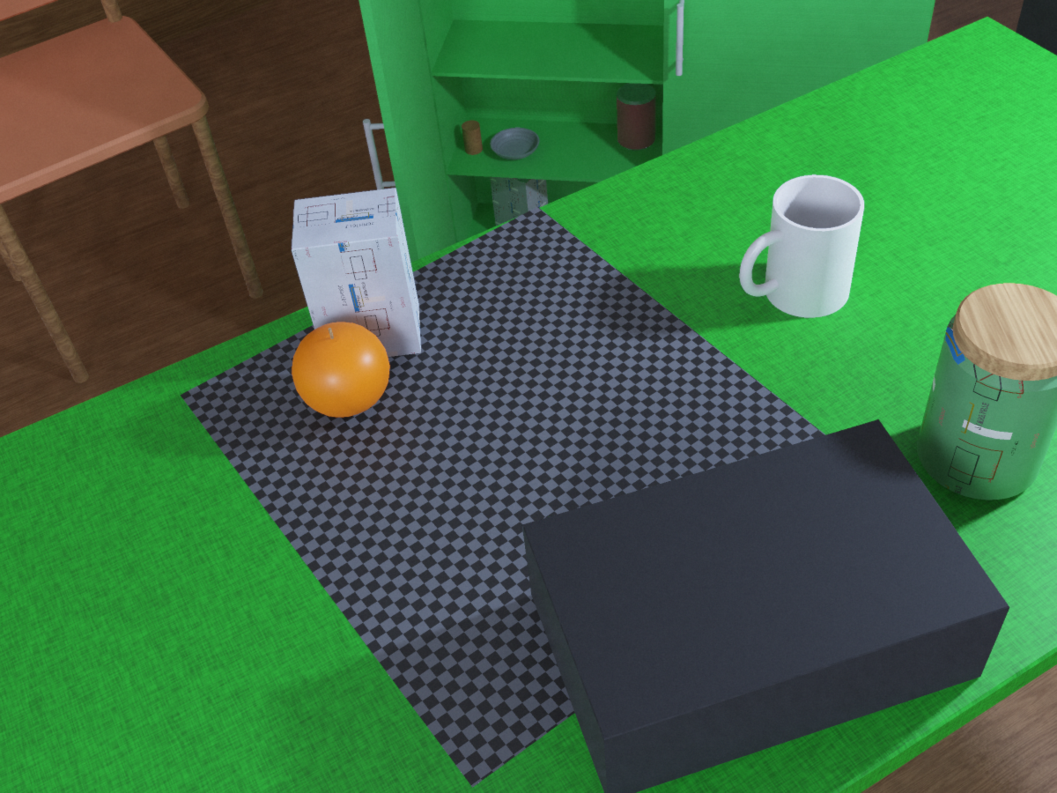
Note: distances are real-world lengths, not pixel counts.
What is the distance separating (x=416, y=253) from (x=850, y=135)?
86.8 cm

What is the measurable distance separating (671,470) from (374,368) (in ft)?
0.805

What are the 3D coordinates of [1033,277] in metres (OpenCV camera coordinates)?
(0.436, -0.103, 1.012)

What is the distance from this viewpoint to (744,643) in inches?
27.52

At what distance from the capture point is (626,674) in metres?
0.691

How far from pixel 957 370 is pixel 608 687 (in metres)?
0.324

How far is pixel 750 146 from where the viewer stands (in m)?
1.167

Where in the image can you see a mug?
[809, 254]

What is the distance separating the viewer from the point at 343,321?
0.969 meters

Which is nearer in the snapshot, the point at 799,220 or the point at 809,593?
the point at 809,593

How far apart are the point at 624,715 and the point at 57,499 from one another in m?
0.507

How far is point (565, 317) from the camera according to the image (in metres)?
1.022

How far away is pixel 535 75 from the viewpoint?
2080mm

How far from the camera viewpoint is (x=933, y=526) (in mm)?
745

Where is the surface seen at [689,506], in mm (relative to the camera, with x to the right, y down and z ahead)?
(106, 72, 770)

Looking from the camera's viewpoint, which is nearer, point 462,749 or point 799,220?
point 462,749

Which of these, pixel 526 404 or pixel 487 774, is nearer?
pixel 487 774

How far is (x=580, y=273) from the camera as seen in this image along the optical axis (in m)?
1.059
